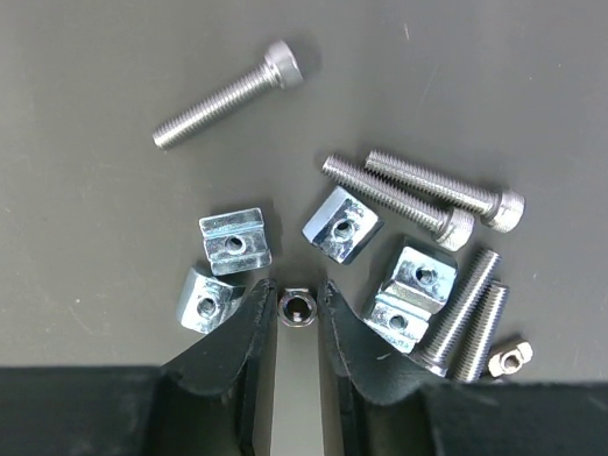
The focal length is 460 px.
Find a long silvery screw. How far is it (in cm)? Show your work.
Pixel: (452, 226)
Edges: (323, 164), (469, 237)
Apparent span = √((469 - 323)² + (237 - 164)²) = 163 px
Physical span ≈ 4.8 cm
Distance = focal length × physical span / apparent span = 460 × 4.8 / 163 = 13.5 cm
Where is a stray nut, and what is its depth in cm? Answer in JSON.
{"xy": [296, 306], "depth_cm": 15.1}
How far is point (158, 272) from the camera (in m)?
0.151
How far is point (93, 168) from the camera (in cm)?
14.2
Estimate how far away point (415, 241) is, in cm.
14.3
